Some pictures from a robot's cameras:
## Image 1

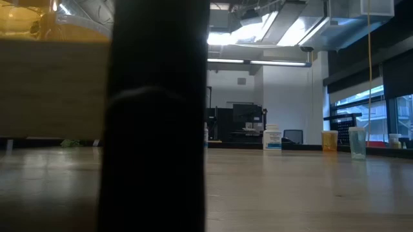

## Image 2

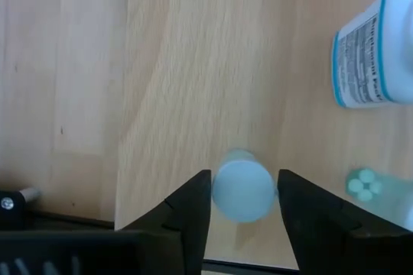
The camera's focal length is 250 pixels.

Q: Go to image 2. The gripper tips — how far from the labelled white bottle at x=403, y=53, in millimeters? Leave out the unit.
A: 80
